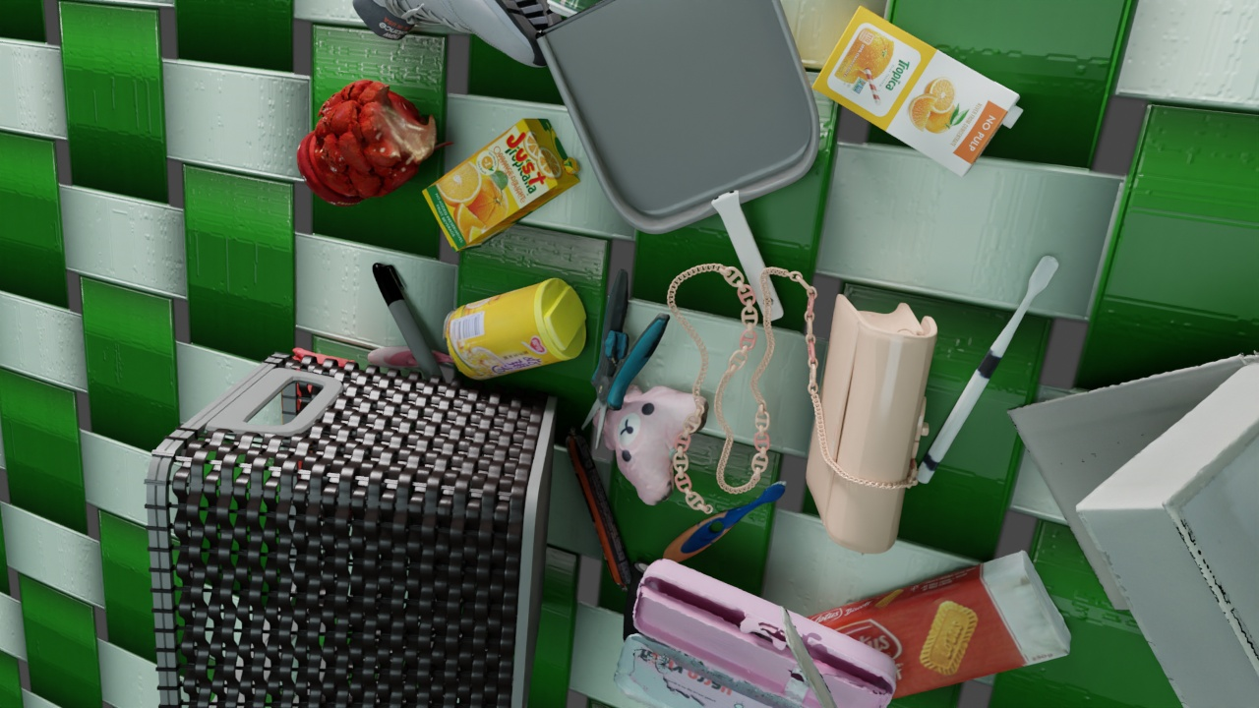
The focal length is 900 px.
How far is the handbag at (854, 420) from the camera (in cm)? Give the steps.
Opposite edges: (841, 296), (841, 546)
Physical size ≈ 17.3 cm
Size in the image = 546 − 296 = 250 px
Depth = focal length × physical size ÷ size in the image = 900 × 17.3 ÷ 250 = 62.3 cm
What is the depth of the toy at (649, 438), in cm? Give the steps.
Opposite edges: (674, 389), (643, 502)
Physical size ≈ 9.6 cm
Size in the image = √((674 − 643)² + (502 − 389)²) = 117 px
Depth = focal length × physical size ÷ size in the image = 900 × 9.6 ÷ 117 = 73.8 cm
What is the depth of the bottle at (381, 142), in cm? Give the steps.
Opposite edges: (315, 195), (411, 102)
Physical size ≈ 11.2 cm
Size in the image = √((411 − 315)² + (195 − 102)²) = 134 px
Depth = focal length × physical size ÷ size in the image = 900 × 11.2 ÷ 134 = 75.2 cm
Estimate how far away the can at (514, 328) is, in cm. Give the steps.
Opposite edges: (449, 354), (586, 312)
Physical size ≈ 11.9 cm
Size in the image = √((586 − 449)² + (354 − 312)²) = 143 px
Depth = focal length × physical size ÷ size in the image = 900 × 11.9 ÷ 143 = 74.9 cm
